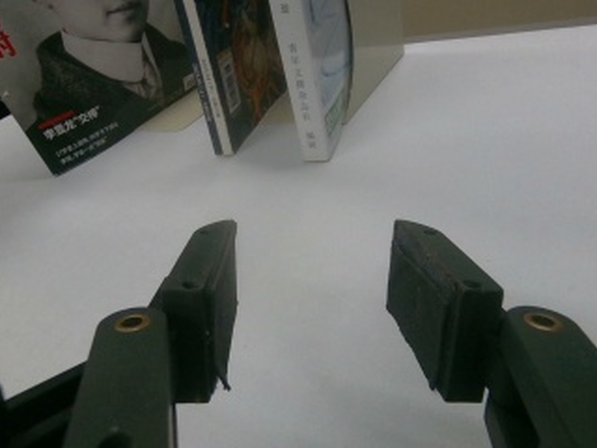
> What's the z-distance of the white book at x=321, y=64 from the camera in centimeters?
22.7
> What is the distance between the white book at x=321, y=64 and the portrait book at x=96, y=75, measured point to point in centimeters?
20.9
> How far back from the lens is the portrait book at x=96, y=75 in centimeters?
32.6
> Verify: the spot at pixel x=6, y=251 has smaller depth from the camera than the spot at pixel x=64, y=60.
Yes
> The spot at pixel x=30, y=79 is how far from the camera in centimeters?
28.7
> what is distance between the spot at pixel x=558, y=111 and the spot at pixel x=19, y=55
[centimeters]
35.7
> Check whether the distance from the camera to the spot at pixel x=321, y=226 is below 8 cm.
No
